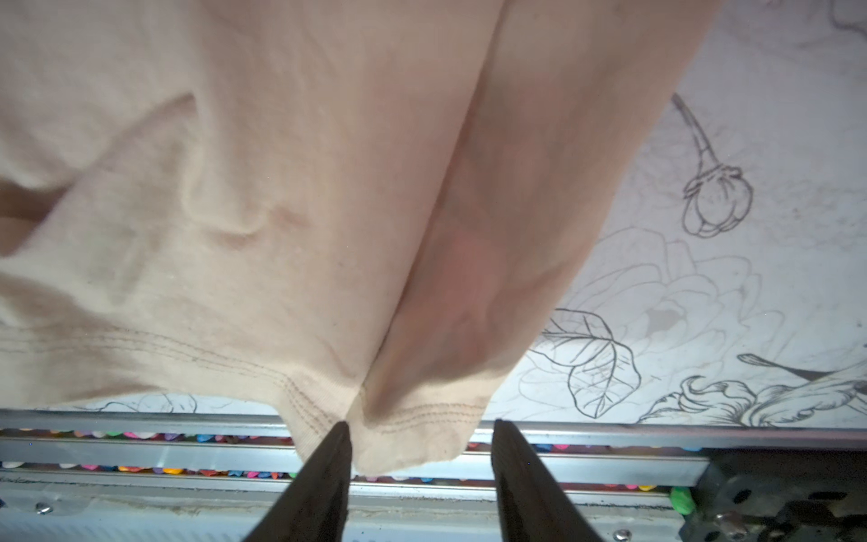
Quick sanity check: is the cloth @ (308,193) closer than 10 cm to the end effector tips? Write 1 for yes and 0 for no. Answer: 1
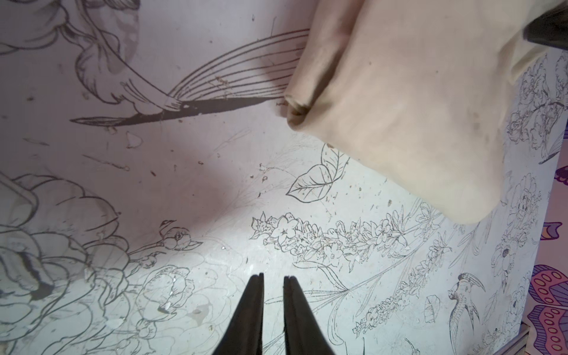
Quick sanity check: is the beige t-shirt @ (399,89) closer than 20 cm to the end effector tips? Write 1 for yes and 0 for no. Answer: 1
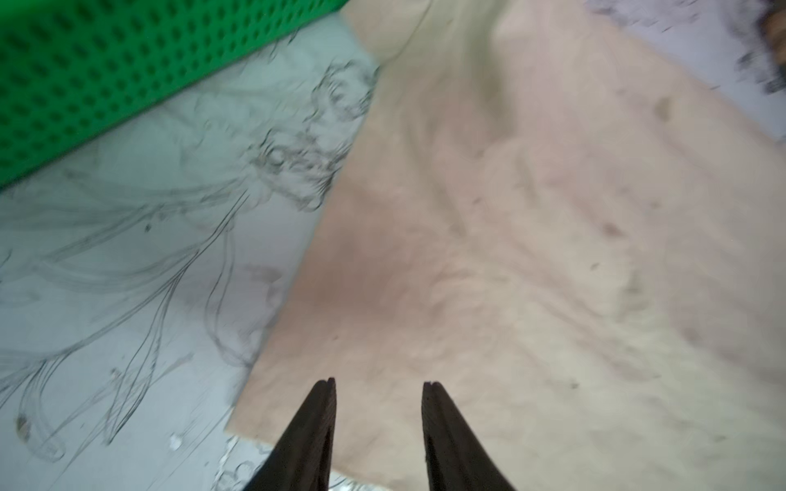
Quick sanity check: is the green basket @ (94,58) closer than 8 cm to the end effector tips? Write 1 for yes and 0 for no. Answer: 0
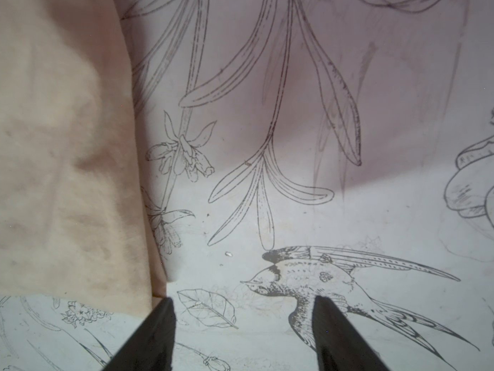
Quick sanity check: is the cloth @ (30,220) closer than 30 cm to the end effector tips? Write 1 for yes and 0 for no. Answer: 1
